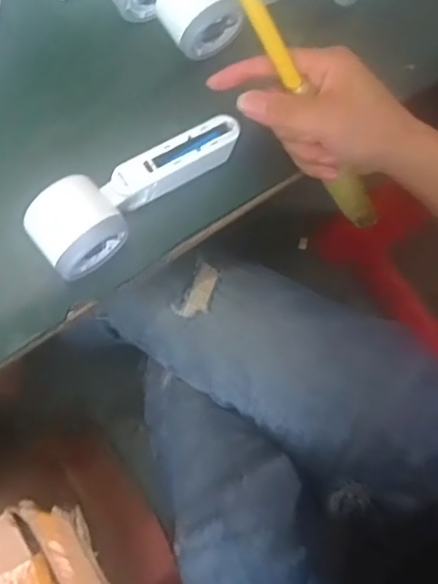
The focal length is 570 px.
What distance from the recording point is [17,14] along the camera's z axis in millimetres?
435

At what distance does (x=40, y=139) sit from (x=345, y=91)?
237 mm

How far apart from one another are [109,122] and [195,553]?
0.35 m

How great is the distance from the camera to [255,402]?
0.53m

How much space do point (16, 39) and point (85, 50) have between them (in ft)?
0.19

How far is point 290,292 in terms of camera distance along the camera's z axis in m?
0.53

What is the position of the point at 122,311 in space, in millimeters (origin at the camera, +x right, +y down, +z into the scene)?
(-88, 16, 517)

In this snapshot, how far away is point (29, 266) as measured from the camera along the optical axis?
0.42 metres

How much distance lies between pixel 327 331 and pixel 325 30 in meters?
0.26

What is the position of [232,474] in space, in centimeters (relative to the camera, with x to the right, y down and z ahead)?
(0.6, 14.8, 52.4)

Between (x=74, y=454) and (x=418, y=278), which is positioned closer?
(x=74, y=454)

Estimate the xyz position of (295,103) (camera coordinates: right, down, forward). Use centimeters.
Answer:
(5.1, -12.9, 38.7)

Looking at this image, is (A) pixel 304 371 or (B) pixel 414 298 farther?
(B) pixel 414 298

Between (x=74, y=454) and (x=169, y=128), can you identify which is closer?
(x=169, y=128)

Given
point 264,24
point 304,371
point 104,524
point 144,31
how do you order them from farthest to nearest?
point 104,524, point 304,371, point 144,31, point 264,24

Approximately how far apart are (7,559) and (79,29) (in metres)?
0.49

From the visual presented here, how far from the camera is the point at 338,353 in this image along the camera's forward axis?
0.52 meters

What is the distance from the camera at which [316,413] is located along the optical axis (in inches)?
20.61

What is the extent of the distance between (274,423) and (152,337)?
127mm

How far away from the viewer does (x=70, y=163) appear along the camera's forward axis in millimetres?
446

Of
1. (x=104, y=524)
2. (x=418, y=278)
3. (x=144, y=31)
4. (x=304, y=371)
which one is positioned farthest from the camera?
(x=418, y=278)

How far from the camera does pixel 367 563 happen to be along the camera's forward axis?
49.4 centimetres

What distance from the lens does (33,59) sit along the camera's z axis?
44.0cm
